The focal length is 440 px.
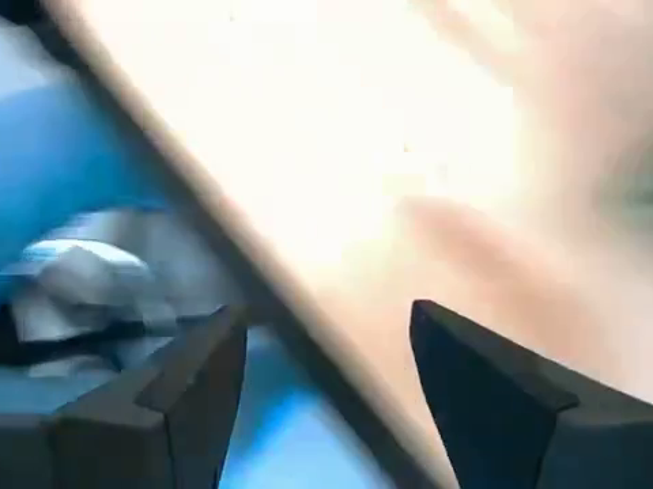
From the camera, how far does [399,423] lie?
16.0cm

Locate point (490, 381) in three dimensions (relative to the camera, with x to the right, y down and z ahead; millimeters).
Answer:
(26, 22, 73)

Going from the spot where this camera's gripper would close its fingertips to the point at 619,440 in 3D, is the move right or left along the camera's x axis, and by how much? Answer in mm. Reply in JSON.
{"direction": "right", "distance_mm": 29}

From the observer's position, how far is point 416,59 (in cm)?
15.9

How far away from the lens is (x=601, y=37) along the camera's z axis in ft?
0.49

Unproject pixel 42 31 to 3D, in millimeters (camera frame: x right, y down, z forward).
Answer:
(-129, -97, 190)

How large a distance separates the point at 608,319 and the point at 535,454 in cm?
10.3

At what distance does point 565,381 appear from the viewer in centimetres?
6.8

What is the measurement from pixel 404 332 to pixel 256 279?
5.9 centimetres

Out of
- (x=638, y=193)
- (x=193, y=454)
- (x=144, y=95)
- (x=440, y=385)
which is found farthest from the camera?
(x=144, y=95)

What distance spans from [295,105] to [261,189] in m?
0.04

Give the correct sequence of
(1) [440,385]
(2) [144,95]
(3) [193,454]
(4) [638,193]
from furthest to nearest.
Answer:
(2) [144,95] > (4) [638,193] > (1) [440,385] > (3) [193,454]

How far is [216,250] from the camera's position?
0.17 metres

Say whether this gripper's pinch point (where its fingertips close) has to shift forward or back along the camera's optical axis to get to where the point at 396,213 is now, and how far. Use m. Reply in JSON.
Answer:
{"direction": "forward", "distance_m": 0.051}

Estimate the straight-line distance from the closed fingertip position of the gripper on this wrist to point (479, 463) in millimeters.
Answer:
45

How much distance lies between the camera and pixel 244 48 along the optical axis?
172mm

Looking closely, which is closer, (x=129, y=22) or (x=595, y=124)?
(x=595, y=124)

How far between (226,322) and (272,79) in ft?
0.37

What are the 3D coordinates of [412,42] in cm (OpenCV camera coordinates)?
(3.1, -7.2, 16.0)

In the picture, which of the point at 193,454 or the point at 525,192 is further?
the point at 525,192

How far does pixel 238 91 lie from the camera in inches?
6.76

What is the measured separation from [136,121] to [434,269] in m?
0.14

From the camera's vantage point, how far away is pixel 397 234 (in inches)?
6.32

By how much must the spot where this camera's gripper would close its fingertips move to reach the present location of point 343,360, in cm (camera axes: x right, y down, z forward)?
(0.4, 2.5, 5.4)

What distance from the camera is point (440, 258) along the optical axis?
15.6cm

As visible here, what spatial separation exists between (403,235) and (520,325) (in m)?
0.05
